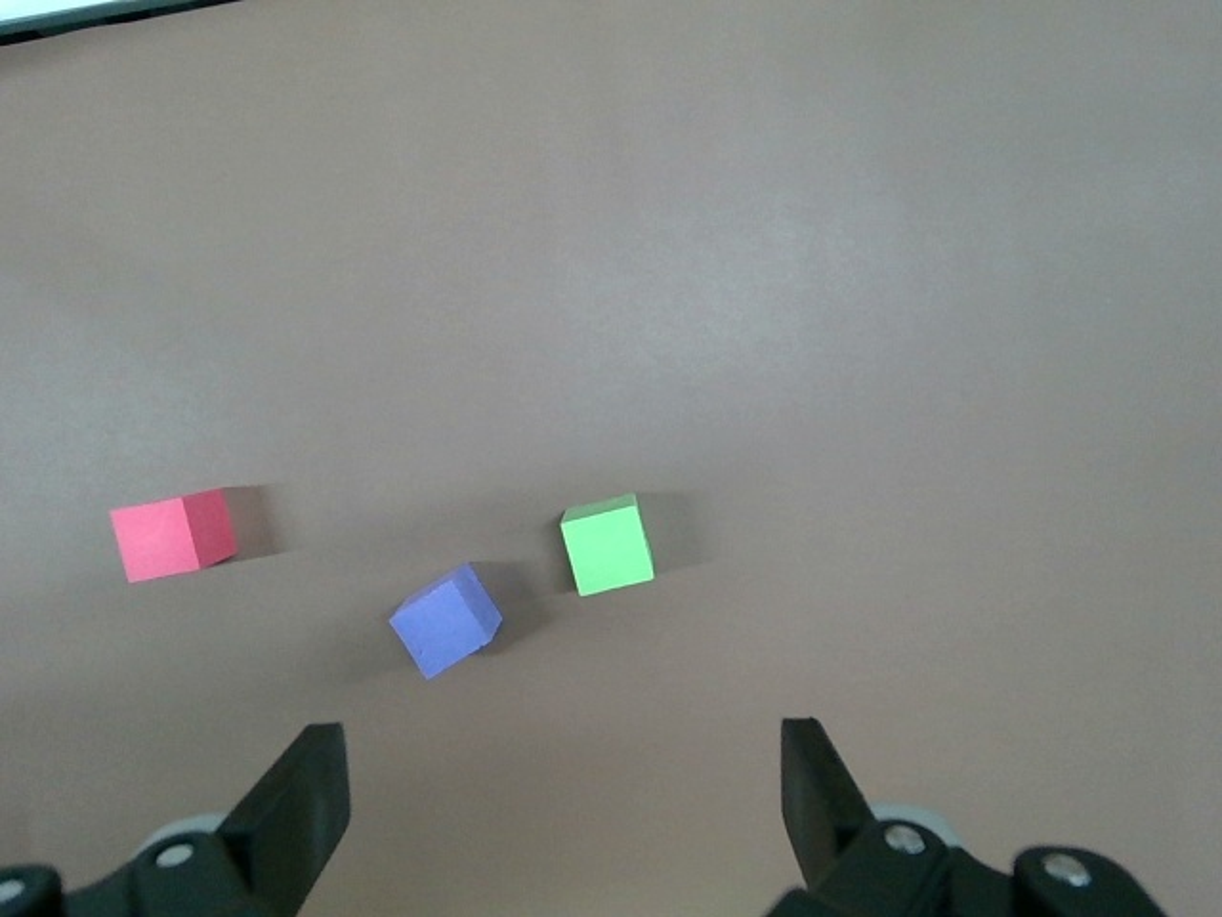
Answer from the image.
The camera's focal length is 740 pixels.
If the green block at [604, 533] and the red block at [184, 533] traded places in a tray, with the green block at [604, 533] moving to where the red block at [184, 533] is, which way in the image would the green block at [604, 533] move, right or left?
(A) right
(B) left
B
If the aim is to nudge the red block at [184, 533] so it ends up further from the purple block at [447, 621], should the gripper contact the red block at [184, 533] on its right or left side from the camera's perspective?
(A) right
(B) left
A
